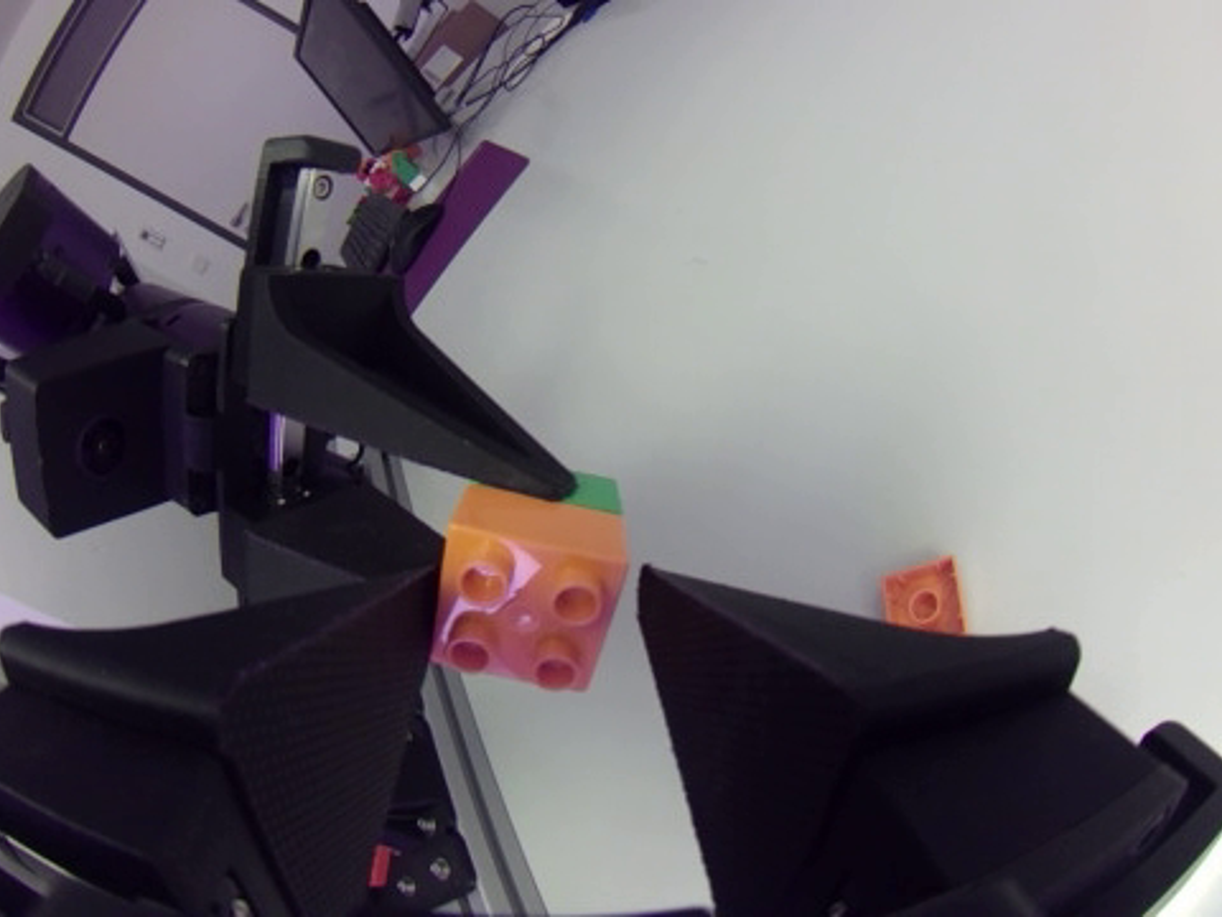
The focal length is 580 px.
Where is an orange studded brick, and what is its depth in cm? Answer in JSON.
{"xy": [525, 592], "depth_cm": 9.7}
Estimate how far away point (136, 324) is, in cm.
13.8
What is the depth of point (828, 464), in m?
0.250
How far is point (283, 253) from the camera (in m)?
0.136
